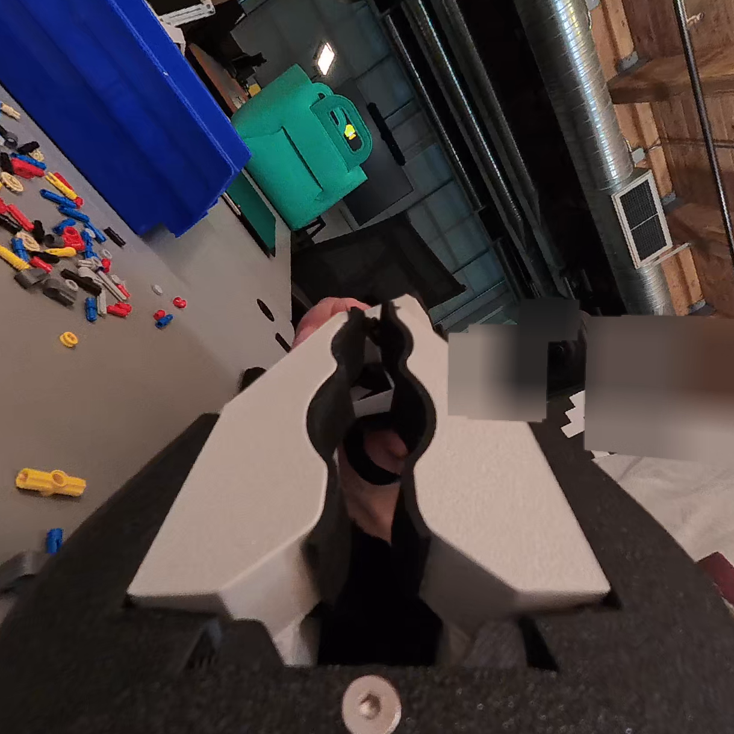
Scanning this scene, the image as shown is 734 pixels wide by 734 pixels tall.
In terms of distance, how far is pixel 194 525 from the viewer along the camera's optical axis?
0.242ft

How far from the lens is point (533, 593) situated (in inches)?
2.49

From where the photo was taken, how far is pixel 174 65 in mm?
527

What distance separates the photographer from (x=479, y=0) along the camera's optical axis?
445.7 cm

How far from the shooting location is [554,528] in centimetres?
7.2

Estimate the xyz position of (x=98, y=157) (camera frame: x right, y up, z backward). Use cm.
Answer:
(-20.8, 16.2, -38.6)

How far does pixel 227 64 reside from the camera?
3848 mm

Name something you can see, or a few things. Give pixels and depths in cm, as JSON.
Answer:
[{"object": "matte grey table", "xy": [150, 393], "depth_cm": 30.0}, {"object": "scattered glossy pins", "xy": [21, 218], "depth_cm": 28.2}]

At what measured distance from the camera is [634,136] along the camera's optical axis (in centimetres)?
416.8

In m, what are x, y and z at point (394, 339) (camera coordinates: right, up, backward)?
(0.008, 0.007, -0.127)

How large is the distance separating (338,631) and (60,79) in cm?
41.9

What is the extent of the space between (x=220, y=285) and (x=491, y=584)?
51.8 cm

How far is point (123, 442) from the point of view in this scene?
0.828 feet
